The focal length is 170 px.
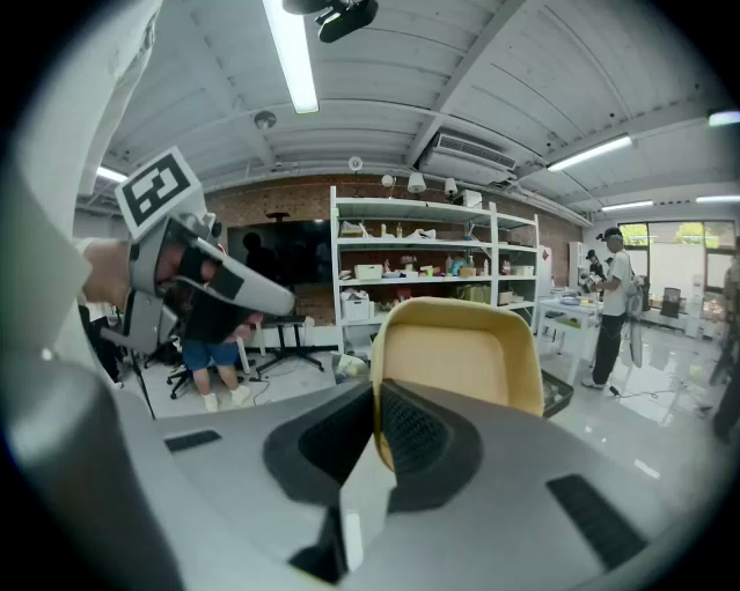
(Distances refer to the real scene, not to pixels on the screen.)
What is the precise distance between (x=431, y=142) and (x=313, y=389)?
315.4 cm

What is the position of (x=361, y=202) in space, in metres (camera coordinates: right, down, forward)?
(-0.088, -0.958, 1.683)

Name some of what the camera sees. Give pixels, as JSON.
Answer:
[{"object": "container", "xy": [458, 352]}]

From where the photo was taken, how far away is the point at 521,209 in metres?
2.586

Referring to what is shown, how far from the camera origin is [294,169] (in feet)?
6.494

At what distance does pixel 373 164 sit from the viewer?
2.093 metres

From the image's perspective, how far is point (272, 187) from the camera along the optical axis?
7.000 feet

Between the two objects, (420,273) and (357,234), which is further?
(420,273)

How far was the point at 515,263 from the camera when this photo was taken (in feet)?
8.095

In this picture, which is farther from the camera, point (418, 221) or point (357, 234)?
point (418, 221)

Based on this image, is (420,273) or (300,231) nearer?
(300,231)

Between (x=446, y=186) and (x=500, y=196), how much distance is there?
168.0cm

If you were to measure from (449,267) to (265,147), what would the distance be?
2.947 m

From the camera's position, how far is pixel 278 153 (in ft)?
6.555

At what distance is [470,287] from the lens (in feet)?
6.413

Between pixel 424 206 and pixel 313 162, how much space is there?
1.641m

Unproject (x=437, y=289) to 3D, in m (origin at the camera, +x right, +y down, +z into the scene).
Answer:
(1.015, -0.088, 2.537)

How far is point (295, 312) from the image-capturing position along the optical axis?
205.7 centimetres
